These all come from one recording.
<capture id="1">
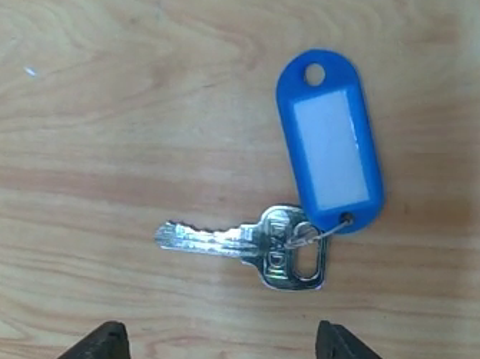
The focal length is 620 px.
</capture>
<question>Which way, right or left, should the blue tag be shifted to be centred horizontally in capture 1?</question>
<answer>Left.</answer>
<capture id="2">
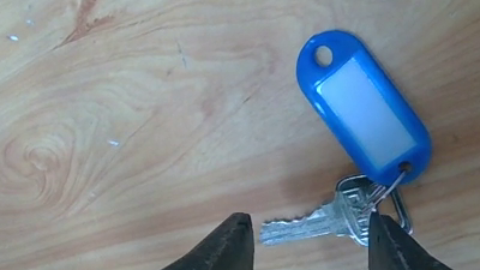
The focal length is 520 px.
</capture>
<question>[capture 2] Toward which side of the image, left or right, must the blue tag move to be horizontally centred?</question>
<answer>Left.</answer>
